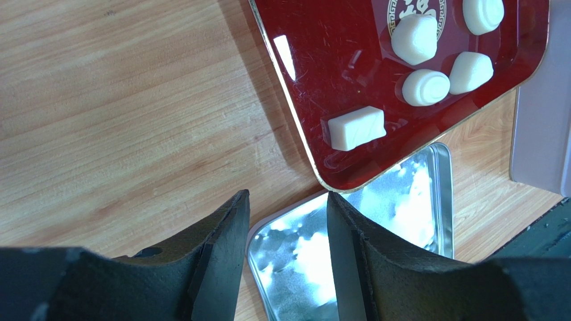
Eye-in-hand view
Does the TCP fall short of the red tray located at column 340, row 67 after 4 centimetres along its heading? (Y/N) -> Y
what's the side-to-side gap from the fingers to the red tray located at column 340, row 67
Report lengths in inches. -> 1.3 inches to the right
